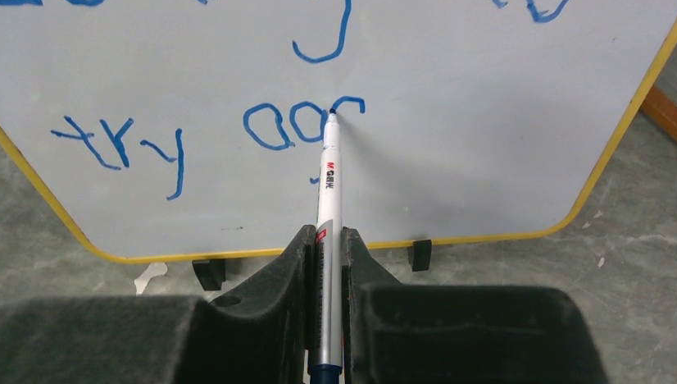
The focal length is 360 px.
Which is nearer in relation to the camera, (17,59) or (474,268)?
(17,59)

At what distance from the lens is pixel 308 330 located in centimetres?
10.6

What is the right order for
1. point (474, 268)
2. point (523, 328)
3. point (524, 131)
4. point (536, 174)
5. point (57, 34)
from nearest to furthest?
point (523, 328) → point (57, 34) → point (524, 131) → point (536, 174) → point (474, 268)

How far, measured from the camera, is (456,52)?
0.557ft

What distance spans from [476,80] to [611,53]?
0.220 ft

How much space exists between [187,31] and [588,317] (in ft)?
1.118

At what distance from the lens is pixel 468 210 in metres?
0.243

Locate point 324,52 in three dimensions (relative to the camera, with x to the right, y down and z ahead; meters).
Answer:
(-0.006, -0.066, 0.168)

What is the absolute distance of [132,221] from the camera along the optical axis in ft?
0.779

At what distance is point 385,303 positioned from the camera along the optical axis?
3.5 centimetres

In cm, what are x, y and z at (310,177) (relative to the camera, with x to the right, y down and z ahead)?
(-1.7, -0.9, 21.9)

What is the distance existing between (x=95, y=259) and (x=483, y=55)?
31.9 centimetres

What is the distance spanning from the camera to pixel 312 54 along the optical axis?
0.555ft

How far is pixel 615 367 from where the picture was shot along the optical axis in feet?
0.890

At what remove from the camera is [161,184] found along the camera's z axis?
0.218 meters

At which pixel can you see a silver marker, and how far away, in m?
(329, 185), 0.148 m

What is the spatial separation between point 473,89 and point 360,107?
6.0 centimetres

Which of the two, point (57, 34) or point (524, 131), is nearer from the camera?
point (57, 34)
